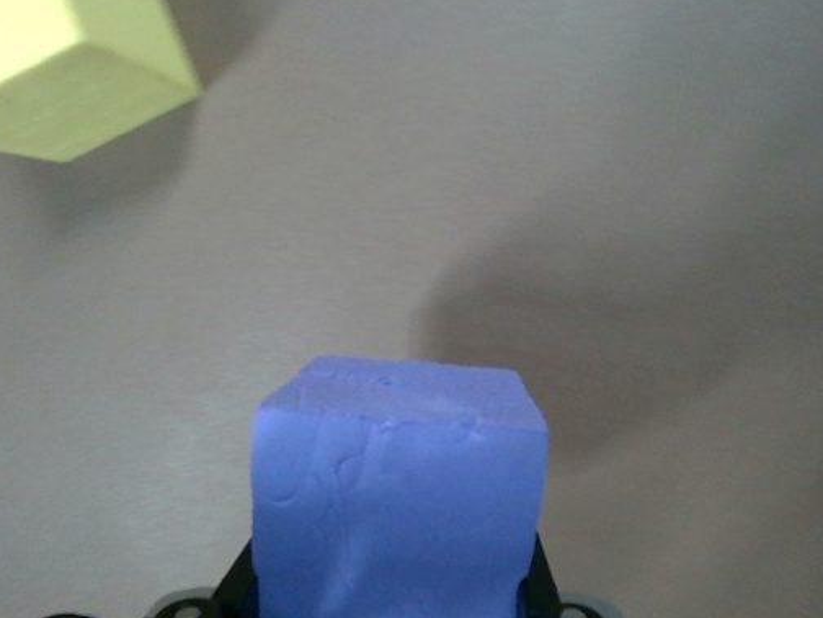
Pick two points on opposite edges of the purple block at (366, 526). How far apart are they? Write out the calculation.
Actual size ≈ 5.3 cm
Edge pixels: (255, 518), (535, 540)
Size in the image = √((535 − 255)² + (540 − 518)²) = 281 px
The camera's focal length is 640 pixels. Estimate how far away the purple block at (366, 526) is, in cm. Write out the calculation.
Depth = focal length × actual size ÷ size in the image = 640 × 5.3 ÷ 281 = 12.1 cm
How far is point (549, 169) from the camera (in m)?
0.209
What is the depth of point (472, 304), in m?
0.220
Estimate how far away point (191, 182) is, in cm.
22.6
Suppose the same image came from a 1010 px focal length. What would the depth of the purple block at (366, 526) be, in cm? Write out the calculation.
Depth = focal length × actual size ÷ size in the image = 1010 × 5.3 ÷ 281 = 19.0 cm
